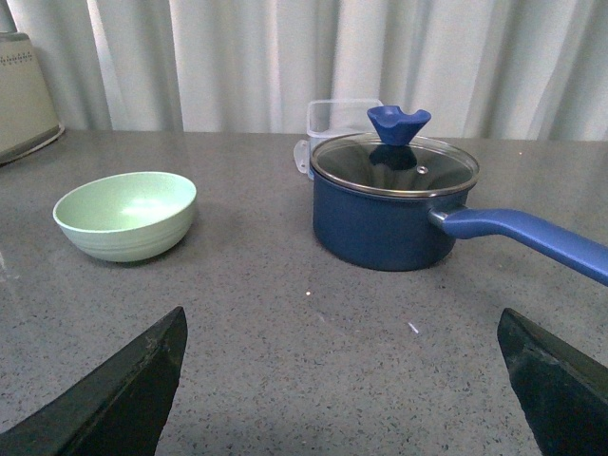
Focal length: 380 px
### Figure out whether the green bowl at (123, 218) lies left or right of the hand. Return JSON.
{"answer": "left"}

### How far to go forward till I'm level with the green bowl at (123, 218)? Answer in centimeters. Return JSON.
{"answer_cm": 30.7}

